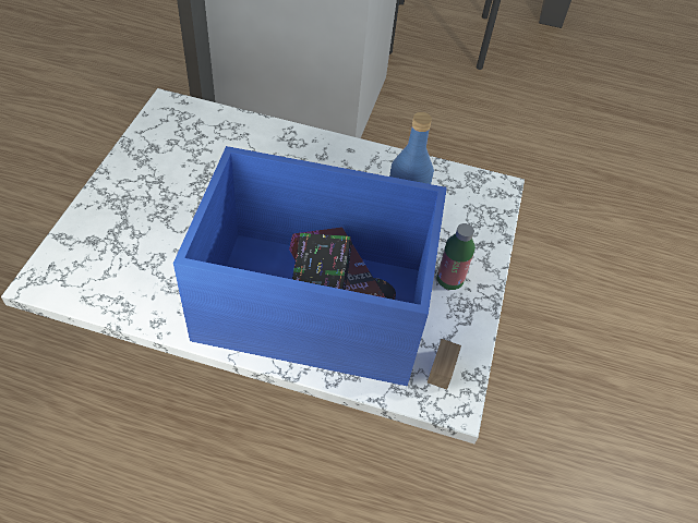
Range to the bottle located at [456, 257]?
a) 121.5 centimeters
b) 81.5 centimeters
a

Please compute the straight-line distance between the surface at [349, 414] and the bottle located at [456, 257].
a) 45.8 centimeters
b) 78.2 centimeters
b

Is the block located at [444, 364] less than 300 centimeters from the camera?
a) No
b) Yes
b

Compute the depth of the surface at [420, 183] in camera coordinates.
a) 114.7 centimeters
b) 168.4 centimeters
a

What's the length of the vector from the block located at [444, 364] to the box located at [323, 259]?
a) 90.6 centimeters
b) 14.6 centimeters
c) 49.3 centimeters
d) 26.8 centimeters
d

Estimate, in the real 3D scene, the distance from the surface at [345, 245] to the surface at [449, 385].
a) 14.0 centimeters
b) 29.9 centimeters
b

